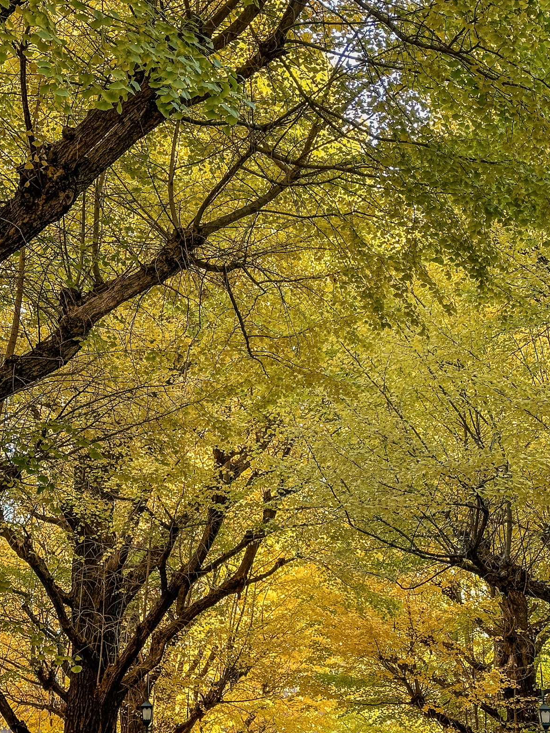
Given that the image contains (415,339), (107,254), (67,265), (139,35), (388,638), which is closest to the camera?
(139,35)

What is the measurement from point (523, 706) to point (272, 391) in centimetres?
1145

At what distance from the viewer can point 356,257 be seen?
7992 millimetres

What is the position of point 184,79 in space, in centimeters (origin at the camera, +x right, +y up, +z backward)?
(-45, 144, -481)

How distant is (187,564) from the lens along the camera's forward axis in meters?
14.6

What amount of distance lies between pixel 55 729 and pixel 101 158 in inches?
824

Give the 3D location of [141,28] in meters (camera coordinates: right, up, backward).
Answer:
(-0.69, 1.75, -5.00)

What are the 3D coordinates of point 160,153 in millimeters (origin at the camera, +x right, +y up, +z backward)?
(-1249, 2323, -10461)

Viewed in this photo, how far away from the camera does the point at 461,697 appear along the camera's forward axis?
18.6 meters

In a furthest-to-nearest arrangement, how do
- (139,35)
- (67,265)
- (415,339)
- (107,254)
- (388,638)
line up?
1. (388,638)
2. (415,339)
3. (107,254)
4. (67,265)
5. (139,35)

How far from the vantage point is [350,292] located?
991cm

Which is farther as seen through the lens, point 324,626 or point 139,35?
point 324,626

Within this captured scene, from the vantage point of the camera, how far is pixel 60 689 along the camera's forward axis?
15674 millimetres

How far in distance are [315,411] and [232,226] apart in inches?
214

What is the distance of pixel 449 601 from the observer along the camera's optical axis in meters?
21.0

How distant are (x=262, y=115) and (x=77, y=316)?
3005mm

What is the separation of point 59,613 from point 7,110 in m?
8.57

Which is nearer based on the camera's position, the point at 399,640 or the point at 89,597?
the point at 89,597

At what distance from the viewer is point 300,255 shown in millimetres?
11252

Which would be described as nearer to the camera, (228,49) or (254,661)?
(228,49)

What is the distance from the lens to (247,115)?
25.3 ft

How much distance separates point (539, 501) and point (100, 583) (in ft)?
22.6

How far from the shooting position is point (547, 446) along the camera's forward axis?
11747 mm
